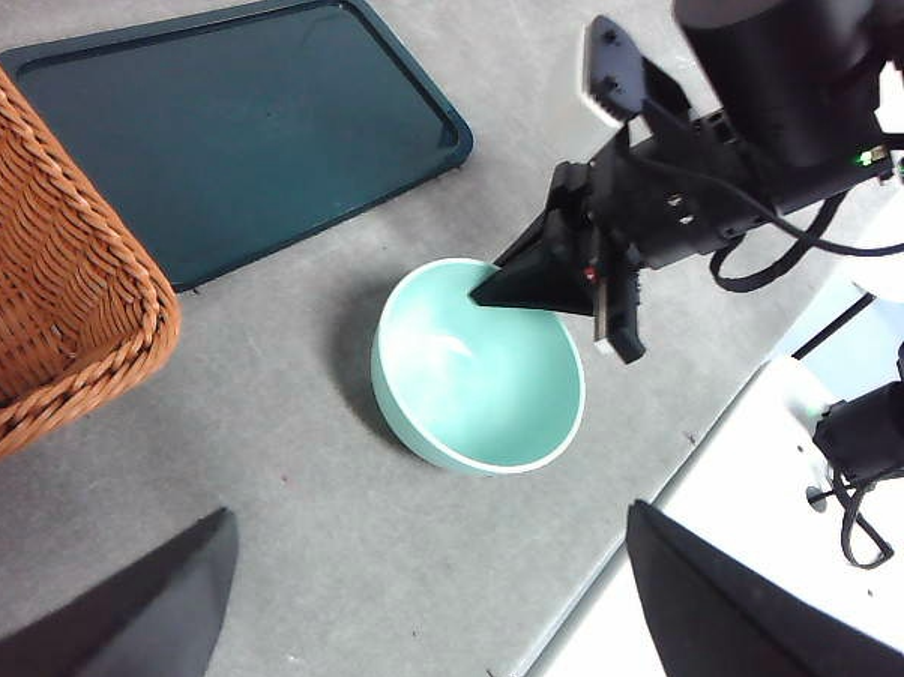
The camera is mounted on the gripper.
the wicker basket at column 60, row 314 lateral position vs fingertips ... Left 17.0 cm.
the wicker basket forward distance from tips along the approach axis ... 19.3 cm.
